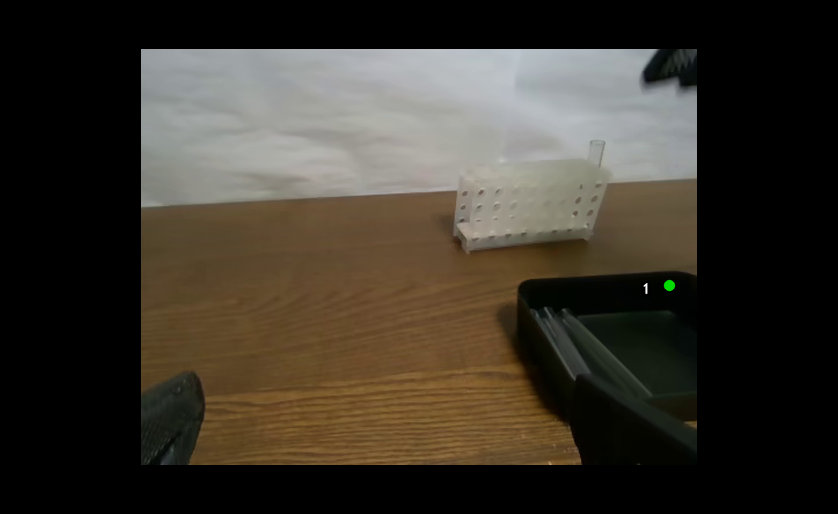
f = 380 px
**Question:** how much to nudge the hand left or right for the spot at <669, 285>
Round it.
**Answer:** right by 10 in

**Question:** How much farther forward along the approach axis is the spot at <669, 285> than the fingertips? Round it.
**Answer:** 10 in

